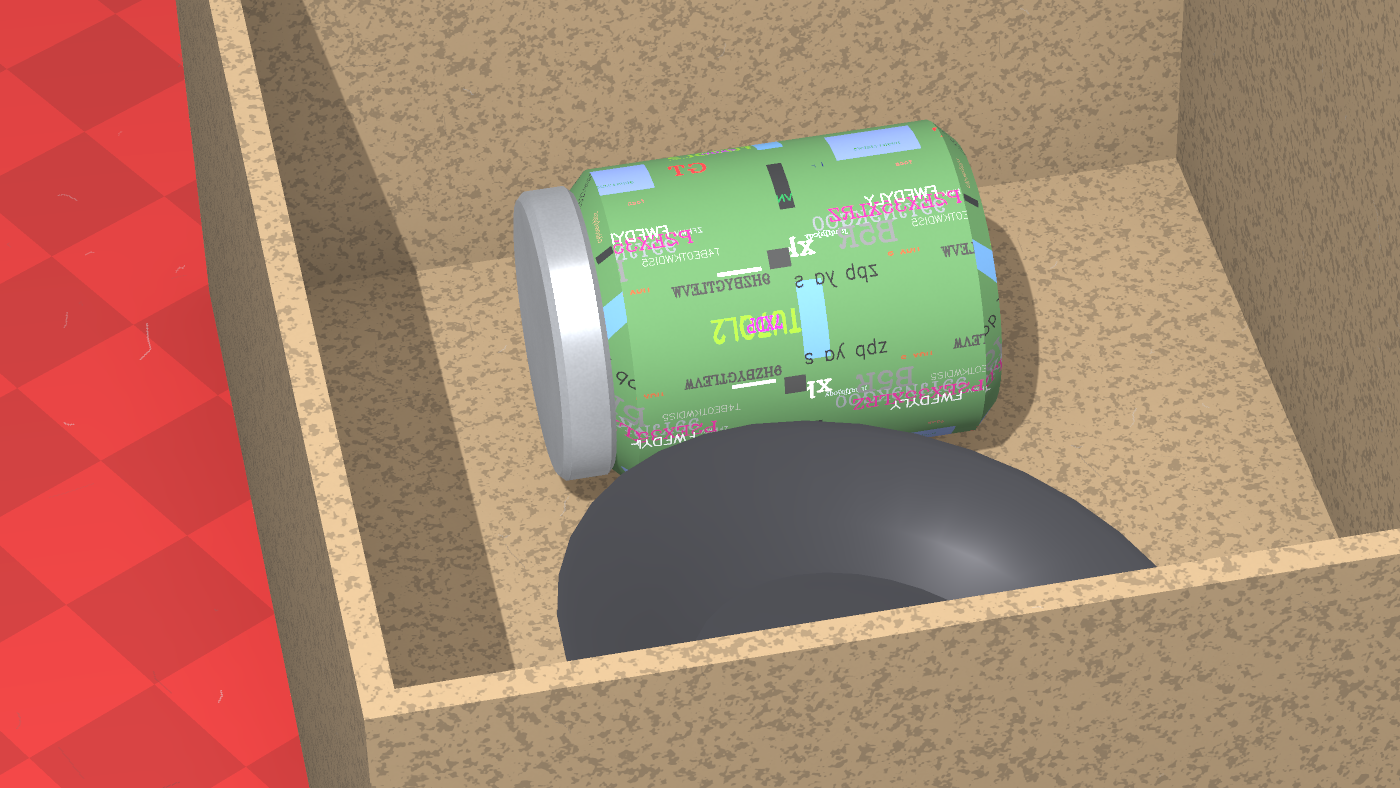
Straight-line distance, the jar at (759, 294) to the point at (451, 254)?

0.15 m

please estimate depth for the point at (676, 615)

1.36 m

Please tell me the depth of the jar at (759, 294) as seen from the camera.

1.40 m

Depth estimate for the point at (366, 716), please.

1.09 m

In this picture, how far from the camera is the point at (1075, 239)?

1.53 m

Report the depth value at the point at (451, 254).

1.53 m

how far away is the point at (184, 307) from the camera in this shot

1.52 m

